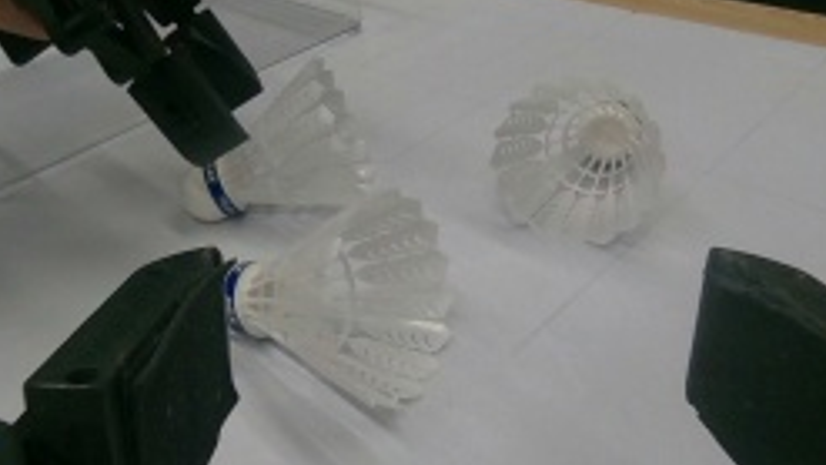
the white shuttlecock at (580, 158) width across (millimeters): 62
